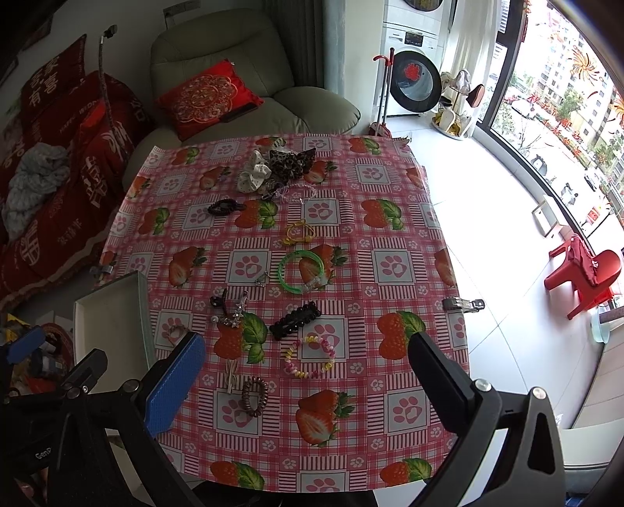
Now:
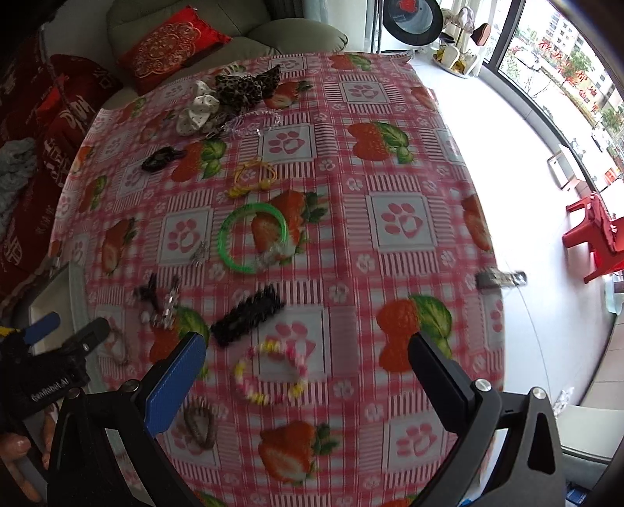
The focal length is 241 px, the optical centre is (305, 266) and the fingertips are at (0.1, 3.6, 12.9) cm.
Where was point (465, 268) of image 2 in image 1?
[435, 296]
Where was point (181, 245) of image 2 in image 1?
[247, 273]
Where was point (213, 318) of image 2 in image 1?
[271, 321]
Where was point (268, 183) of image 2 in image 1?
[310, 239]
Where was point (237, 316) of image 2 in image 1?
[288, 320]
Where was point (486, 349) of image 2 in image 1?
[452, 348]
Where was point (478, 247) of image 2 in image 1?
[445, 283]
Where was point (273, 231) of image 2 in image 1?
[313, 269]
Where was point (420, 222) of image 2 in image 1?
[405, 267]
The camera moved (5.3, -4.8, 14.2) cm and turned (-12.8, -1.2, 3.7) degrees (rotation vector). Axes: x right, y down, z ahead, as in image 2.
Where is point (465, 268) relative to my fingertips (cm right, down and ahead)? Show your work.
Match in image 1: (435, 296)
Lens distortion: too large to triangulate
Depth by eye ~ 22.8 cm
Right of the camera ~ 18.0 cm
Down from the camera ~ 0.3 cm
Offset = (right, down, depth) - fingertips = (18.0, 0.3, 22.8) - (0.1, 3.6, 12.9) = (17.9, -3.3, 9.9) cm
Is that point where the fingertips would close? no
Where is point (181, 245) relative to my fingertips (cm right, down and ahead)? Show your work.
Match in image 1: (247, 273)
Lens distortion: too large to triangulate
Depth by eye ~ 25.7 cm
Right of the camera ~ -14.7 cm
Down from the camera ~ -2.4 cm
Offset = (right, down, depth) - fingertips = (-14.7, -2.4, 25.7) - (0.1, 3.6, 12.9) = (-14.8, -6.0, 12.8) cm
Is that point where the fingertips would close? no
